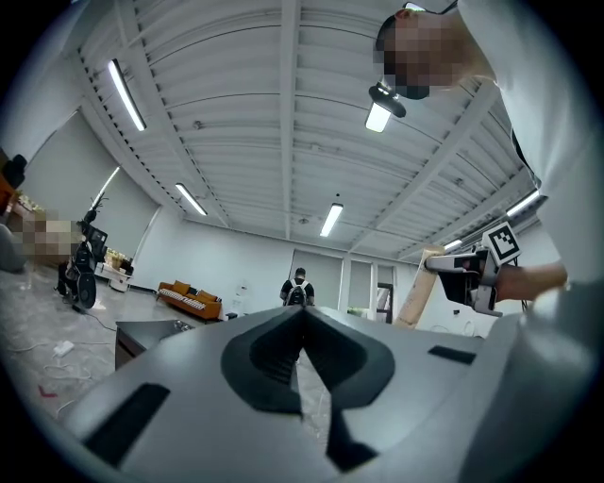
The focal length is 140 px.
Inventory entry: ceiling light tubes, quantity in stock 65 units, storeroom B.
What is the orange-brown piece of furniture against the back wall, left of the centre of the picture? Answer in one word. Sofa
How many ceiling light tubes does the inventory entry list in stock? The entry lists 65 units in stock.
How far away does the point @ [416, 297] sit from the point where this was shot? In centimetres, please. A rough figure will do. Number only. 23
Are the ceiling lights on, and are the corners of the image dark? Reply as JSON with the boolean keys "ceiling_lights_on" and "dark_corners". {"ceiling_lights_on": true, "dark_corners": true}
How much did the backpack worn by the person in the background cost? The photo doesn't show what the backpack cost, so I can't tell.
